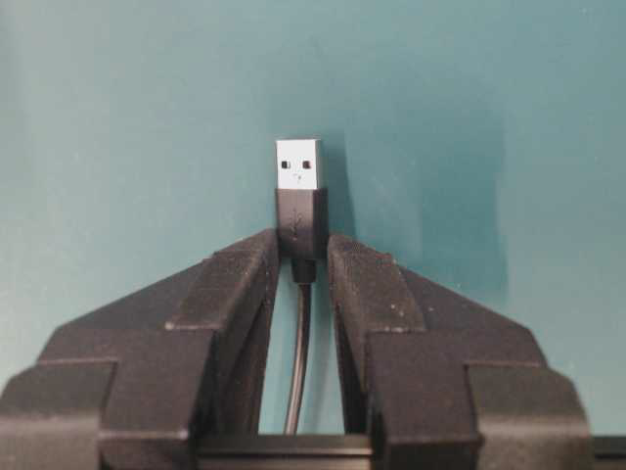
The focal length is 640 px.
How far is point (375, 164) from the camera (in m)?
0.18
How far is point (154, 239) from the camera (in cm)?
18.8
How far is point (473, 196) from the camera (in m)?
0.17
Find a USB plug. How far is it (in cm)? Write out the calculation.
Pixel: (299, 186)
Endpoints: (300, 139), (303, 259)
Span in pixels = √((303 − 300)² + (259 − 139)²) = 120 px
Actual span ≈ 3.3 cm
Depth = focal length × actual span ÷ span in pixels = 640 × 3.3 ÷ 120 = 17.6 cm
